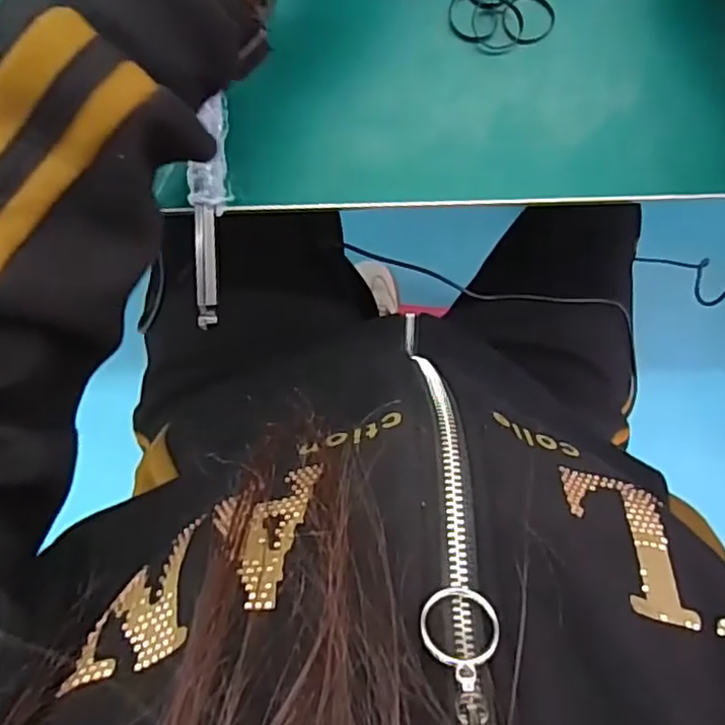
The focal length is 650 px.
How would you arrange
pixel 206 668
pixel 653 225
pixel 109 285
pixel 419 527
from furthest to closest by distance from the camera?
pixel 653 225, pixel 109 285, pixel 419 527, pixel 206 668

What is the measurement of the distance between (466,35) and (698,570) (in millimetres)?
274

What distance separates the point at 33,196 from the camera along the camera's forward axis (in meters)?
0.222

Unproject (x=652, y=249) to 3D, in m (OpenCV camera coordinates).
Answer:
(0.301, -0.117, 0.637)

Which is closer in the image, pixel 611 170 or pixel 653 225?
pixel 611 170

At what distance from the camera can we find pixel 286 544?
0.201 m

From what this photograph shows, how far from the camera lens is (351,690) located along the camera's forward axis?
158 millimetres

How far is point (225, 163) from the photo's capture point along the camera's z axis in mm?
344

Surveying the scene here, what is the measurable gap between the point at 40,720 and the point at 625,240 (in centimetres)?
56.0

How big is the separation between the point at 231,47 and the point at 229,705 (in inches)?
8.42

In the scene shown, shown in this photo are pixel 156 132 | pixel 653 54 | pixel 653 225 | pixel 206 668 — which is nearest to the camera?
pixel 206 668

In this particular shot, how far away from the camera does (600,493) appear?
0.228m

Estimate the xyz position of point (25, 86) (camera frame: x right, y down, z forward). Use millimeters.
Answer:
(-107, -89, 207)

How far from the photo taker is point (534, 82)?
32.4cm

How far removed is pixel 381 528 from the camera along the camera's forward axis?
187mm

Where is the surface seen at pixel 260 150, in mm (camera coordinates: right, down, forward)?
(-55, -117, 348)

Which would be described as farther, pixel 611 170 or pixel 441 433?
pixel 611 170

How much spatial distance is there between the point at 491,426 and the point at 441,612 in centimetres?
6.6

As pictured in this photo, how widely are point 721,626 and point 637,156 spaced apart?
230mm

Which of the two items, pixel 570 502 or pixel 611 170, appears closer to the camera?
pixel 570 502

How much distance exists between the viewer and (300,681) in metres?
0.159

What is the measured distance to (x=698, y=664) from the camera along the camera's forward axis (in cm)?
18.9

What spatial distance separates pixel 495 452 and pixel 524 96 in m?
0.204
